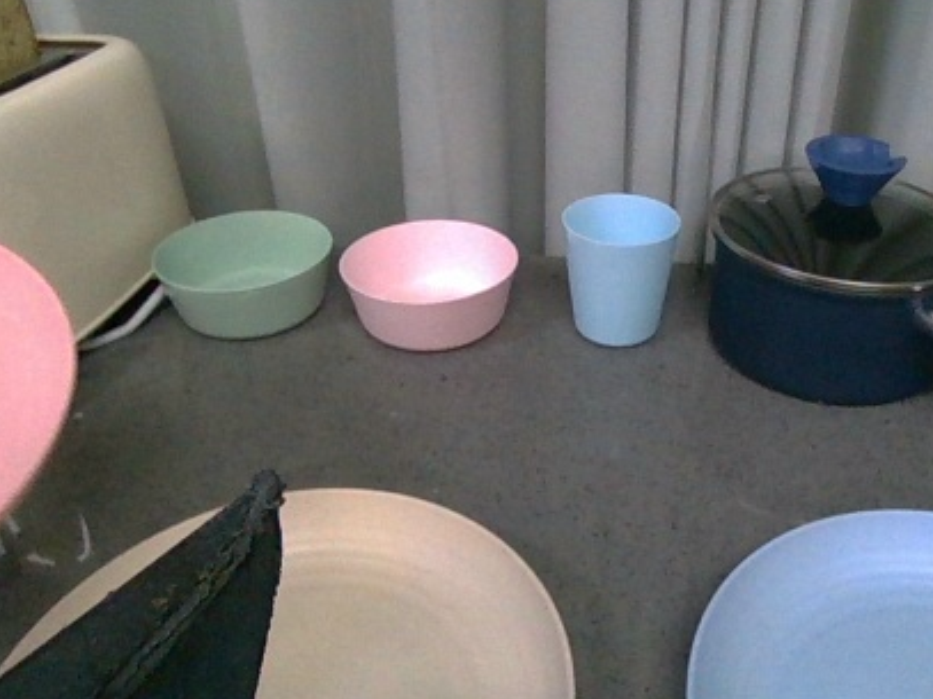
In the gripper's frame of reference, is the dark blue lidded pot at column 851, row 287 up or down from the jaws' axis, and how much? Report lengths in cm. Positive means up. -16.9
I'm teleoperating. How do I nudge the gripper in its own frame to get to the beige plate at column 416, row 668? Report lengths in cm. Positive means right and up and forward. [-7.3, -24.3, 17.3]
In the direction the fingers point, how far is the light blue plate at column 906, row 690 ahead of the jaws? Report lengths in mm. 170
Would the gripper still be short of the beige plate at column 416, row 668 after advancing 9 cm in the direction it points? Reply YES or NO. YES
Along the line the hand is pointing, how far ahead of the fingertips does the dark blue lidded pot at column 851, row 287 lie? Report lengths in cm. 36.3
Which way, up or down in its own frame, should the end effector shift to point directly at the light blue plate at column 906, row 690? down
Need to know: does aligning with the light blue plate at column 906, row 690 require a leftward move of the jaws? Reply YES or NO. NO
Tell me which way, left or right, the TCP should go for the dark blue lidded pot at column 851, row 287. right
